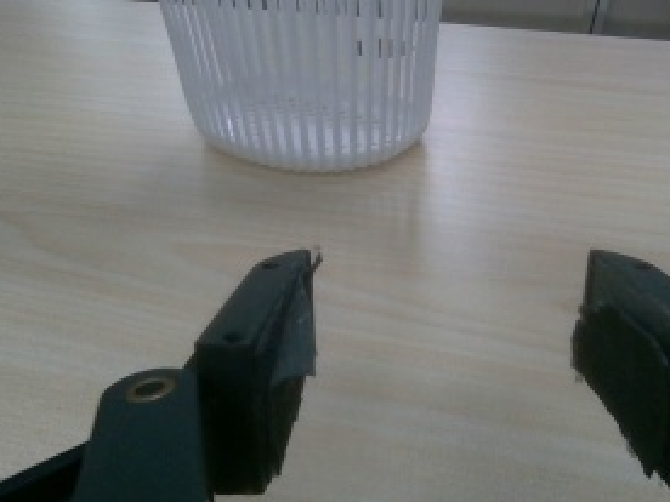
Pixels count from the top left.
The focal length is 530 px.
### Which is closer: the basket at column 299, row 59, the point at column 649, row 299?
The point at column 649, row 299

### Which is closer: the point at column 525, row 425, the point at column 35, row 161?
The point at column 525, row 425

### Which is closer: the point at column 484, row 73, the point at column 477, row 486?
The point at column 477, row 486

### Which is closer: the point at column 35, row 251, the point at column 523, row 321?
The point at column 523, row 321

